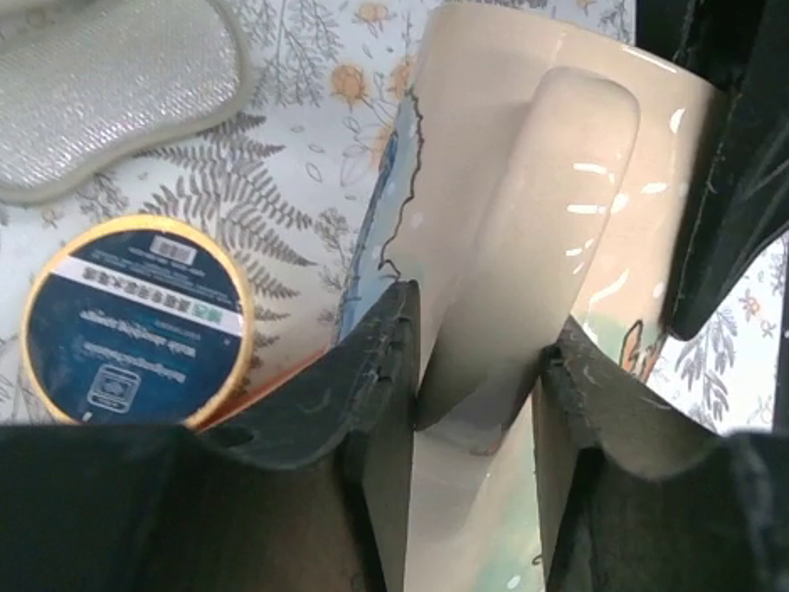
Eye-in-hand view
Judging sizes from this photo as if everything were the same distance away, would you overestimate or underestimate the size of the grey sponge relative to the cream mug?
underestimate
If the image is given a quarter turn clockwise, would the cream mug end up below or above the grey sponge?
below
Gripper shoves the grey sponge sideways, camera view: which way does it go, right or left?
left
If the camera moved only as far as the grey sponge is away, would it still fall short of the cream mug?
no
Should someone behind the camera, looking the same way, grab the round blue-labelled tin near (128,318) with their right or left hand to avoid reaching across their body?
left
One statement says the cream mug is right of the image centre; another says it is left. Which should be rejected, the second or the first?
the second
